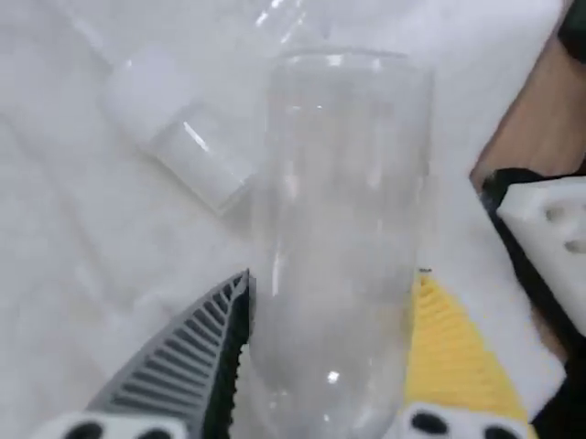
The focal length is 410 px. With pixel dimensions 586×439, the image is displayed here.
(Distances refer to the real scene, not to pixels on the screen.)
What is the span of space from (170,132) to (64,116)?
0.032 metres

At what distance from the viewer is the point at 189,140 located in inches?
4.77

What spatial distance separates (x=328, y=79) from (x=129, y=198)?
6.9cm

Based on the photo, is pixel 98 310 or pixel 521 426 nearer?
pixel 521 426

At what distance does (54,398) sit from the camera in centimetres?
13.2

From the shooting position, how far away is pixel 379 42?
11.9 centimetres

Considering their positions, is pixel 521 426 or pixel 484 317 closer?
pixel 521 426

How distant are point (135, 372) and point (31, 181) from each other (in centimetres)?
7.4

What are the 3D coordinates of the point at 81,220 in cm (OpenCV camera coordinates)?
(-6.5, 0.0, 12.6)

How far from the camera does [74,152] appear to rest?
12.5 cm

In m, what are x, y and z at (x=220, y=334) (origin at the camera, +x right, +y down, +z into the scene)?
(-0.018, 0.028, 0.101)

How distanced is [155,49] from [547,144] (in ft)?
0.383

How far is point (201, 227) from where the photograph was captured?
0.127 m

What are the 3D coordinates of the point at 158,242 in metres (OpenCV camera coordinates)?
(-0.042, 0.007, 0.127)

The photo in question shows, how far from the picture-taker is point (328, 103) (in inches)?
4.63

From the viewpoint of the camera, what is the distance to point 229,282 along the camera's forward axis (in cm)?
12.0

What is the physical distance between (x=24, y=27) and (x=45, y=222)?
57 millimetres

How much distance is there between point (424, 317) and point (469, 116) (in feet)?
0.195

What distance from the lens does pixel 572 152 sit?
4.73 inches

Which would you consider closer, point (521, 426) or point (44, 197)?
point (521, 426)

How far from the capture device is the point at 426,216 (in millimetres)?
123
